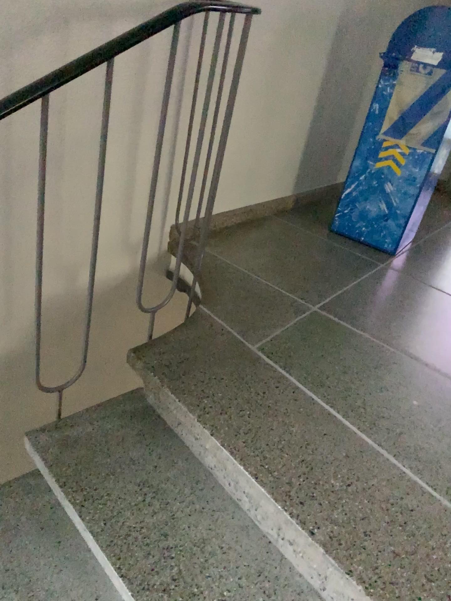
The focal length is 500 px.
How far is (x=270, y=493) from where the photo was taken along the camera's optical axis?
1.12m

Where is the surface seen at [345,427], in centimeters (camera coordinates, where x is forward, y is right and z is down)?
(135, 33, 36)

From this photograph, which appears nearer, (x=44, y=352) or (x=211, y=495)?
(x=211, y=495)

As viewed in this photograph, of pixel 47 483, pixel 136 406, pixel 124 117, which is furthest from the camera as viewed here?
pixel 124 117

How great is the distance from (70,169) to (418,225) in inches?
79.2

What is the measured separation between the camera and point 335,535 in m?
1.05

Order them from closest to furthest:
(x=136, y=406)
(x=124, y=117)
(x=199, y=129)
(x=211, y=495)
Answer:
(x=211, y=495), (x=199, y=129), (x=136, y=406), (x=124, y=117)

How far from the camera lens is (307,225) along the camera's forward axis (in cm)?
270

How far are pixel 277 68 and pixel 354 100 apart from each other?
900 mm

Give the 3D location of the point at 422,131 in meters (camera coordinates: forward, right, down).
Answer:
(2.25, 0.90, -0.73)

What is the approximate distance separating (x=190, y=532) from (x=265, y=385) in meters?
0.45

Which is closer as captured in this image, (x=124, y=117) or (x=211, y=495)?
(x=211, y=495)

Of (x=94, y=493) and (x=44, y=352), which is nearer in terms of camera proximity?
(x=94, y=493)

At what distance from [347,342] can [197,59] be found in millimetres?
1079

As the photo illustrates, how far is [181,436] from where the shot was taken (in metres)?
1.40

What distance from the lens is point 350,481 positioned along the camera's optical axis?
1.19 metres

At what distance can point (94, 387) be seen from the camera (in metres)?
2.17

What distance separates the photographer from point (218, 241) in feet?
7.44

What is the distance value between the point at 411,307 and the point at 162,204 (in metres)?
1.10

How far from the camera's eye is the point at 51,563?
122 cm

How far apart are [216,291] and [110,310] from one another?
518mm

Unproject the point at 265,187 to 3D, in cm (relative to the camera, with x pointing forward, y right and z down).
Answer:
(258, 21, -55)

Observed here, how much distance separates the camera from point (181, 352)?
1.50 meters
